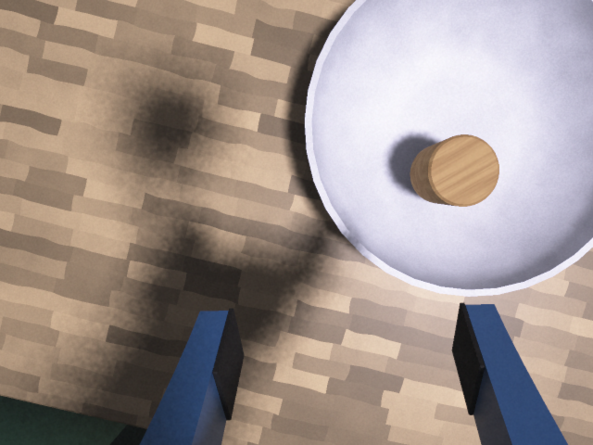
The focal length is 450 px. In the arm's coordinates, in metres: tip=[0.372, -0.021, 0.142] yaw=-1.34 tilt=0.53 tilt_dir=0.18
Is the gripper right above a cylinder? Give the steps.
Cylinder: at (456, 171)
Spot straight below the gripper: (338, 255)
Error right in the picture ≈ 0.050 m
Error up in the picture ≈ 0.041 m
Picture right, in the arm's axes = (cos(yaw), sin(yaw)) = (cos(-1.34), sin(-1.34)) = (0.229, -0.973)
Picture up, in the arm's axes = (-sin(yaw), cos(yaw)) = (0.973, 0.229)
Move = error right × picture right + error up × picture up = 0.050 × (0.229, -0.973) + 0.041 × (0.973, 0.229) = (0.051, -0.039) m
Goal = tip + move = (0.372, -0.021) + (0.051, -0.039) = (0.423, -0.060) m
Distance to move = √(0.051² + (-0.039)²) = 0.064 m
Lined up (within 0.02 m)? 0.064 ≥ 0.02, so no
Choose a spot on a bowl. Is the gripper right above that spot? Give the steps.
Bowl: at (497, 91)
Spot straight below the gripper: (338, 255)
Error right in the picture ≈ 0.083 m
Error up in the picture ≈ 0.083 m
Picture right, in the arm's axes = (cos(yaw), sin(yaw)) = (cos(-1.34), sin(-1.34)) = (0.229, -0.973)
Picture up, in the arm's axes = (-sin(yaw), cos(yaw)) = (0.973, 0.229)
Move = error right × picture right + error up × picture up = 0.083 × (0.229, -0.973) + 0.083 × (0.973, 0.229) = (0.100, -0.062) m
Goal = tip + move = (0.372, -0.021) + (0.100, -0.062) = (0.472, -0.083) m
Distance to move = √(0.100² + (-0.062)²) = 0.118 m
Lined up (within 0.02 m)? 0.118 ≥ 0.02, so no
